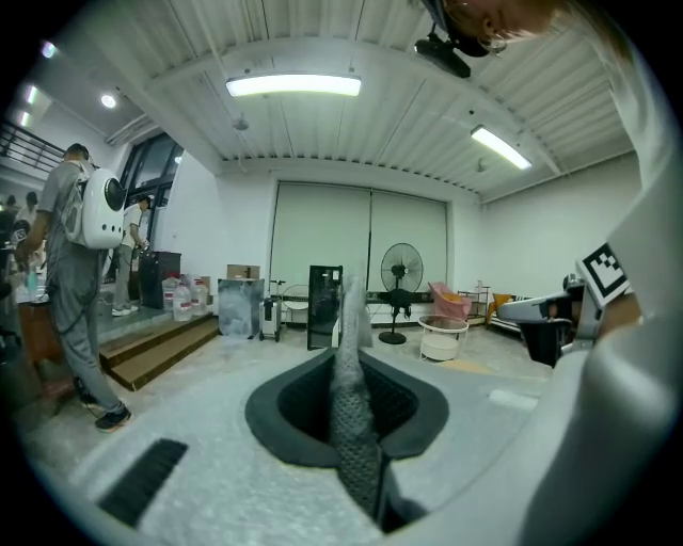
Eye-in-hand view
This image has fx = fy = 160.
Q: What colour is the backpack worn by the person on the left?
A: The backpack is mainly white, with a dark round section.
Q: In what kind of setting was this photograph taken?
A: The photograph was taken indoors, in a large room with a high, ribbed ceiling and white walls.
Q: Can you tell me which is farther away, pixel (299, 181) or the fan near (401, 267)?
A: Pixel (299, 181).
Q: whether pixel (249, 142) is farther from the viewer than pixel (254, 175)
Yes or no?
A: No.
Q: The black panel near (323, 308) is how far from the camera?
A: 6.1 feet.
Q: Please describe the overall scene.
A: The scene is a spacious, brightly lit room viewed through a wide-angle lens, with part of a gripper visible in the foreground. People are standing on the left near some wooden steps, and another person is partly visible at the upper right. Various furnishings and stored items are arranged along the far wall in front of large pale coverings.
